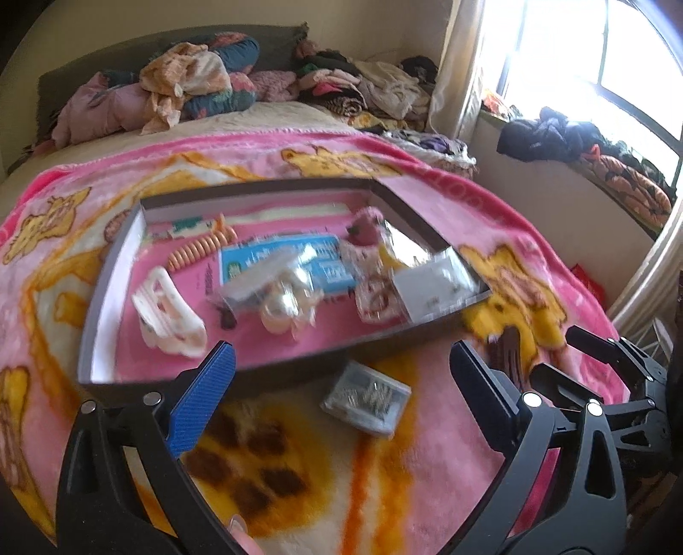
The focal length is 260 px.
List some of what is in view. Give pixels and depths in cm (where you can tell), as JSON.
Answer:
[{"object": "shallow grey box", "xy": [96, 299]}, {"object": "pink pompom", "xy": [363, 224], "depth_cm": 25.6}, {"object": "bag", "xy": [431, 286], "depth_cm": 17.9}, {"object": "orange spiral tie", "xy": [201, 250]}]

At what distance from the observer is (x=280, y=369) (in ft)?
0.415

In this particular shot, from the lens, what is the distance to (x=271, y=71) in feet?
4.203

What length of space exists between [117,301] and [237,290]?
0.361ft

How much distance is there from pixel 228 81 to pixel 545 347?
4.013 feet

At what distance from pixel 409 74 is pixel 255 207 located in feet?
6.375

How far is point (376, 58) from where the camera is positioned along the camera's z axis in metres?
1.651

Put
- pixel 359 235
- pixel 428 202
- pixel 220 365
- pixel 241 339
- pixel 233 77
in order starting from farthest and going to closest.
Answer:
pixel 233 77 > pixel 428 202 > pixel 359 235 > pixel 241 339 > pixel 220 365

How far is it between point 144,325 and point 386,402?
6.43 inches

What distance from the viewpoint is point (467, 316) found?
0.630 feet

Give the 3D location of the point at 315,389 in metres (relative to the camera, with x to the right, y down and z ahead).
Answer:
(-0.016, 0.074, 0.152)

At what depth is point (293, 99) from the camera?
4.400 feet

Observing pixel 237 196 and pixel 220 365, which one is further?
pixel 237 196

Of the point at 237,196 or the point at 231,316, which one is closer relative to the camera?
the point at 231,316

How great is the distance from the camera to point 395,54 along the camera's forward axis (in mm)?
1603

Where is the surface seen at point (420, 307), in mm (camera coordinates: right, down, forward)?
(54, 24, 172)

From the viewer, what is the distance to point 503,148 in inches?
50.89

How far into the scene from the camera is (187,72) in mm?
677
